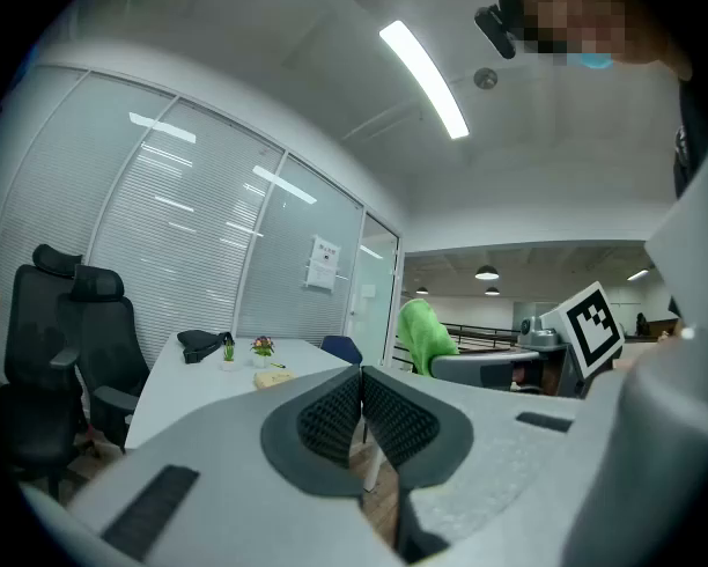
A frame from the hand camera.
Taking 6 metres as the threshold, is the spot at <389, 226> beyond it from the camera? no
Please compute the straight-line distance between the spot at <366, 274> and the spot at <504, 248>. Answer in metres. approx. 1.913 metres
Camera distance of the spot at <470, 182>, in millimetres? approx. 2237 millimetres
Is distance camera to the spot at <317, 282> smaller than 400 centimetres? yes
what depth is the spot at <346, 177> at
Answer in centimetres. approx. 186.1 centimetres
